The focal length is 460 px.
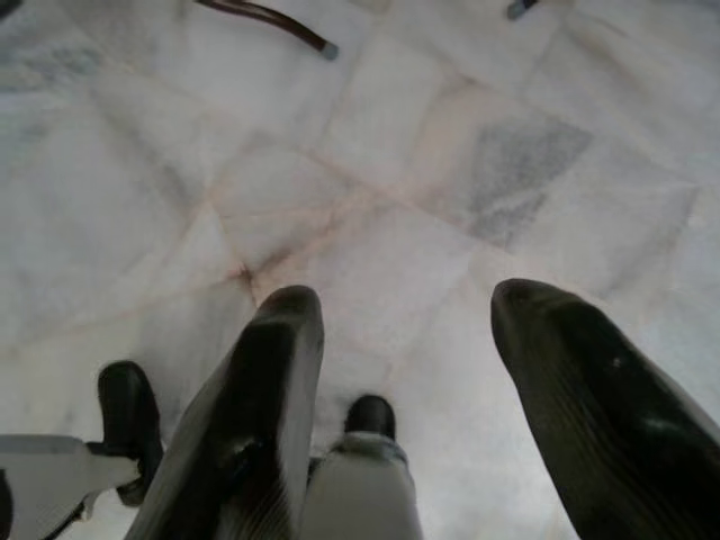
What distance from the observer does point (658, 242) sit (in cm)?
69.9

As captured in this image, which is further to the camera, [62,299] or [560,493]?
[62,299]

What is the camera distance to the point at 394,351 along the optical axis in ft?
2.179

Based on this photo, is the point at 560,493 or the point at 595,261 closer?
the point at 560,493

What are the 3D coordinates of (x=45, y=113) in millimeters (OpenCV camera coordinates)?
(-557, -272, 791)

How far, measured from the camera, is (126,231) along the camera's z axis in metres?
0.717

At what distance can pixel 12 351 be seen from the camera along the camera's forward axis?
680mm

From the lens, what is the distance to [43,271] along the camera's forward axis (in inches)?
27.83

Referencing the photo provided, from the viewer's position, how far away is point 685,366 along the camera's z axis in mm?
663

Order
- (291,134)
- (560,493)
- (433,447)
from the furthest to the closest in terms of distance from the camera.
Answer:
(291,134) > (433,447) > (560,493)

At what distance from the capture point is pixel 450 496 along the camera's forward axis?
2.034 ft

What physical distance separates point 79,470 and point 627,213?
790 mm

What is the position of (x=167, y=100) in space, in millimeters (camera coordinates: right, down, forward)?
(-336, -287, 774)

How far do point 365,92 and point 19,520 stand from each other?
2.269 feet

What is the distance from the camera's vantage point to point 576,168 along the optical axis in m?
0.725

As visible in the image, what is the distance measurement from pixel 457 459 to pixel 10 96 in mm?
970

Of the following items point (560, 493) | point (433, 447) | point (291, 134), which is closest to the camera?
point (560, 493)

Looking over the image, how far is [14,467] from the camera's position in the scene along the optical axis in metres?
0.351

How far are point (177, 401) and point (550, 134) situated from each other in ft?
2.338

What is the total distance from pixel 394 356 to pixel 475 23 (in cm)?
59.4

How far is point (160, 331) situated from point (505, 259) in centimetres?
53.4

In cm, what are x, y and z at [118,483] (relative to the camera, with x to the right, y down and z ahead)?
(-27.6, 24.3, 51.1)

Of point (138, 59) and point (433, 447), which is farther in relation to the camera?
point (138, 59)
